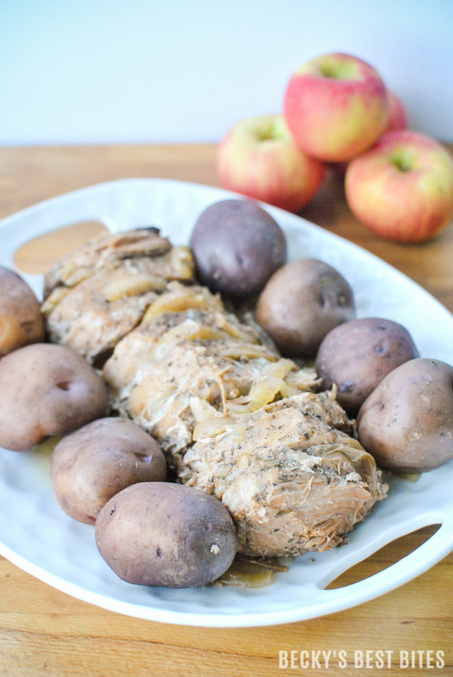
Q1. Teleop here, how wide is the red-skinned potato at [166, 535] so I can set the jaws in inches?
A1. 2 in

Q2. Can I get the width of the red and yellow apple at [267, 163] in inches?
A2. 3 in

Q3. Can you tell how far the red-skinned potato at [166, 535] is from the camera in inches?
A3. 15 in

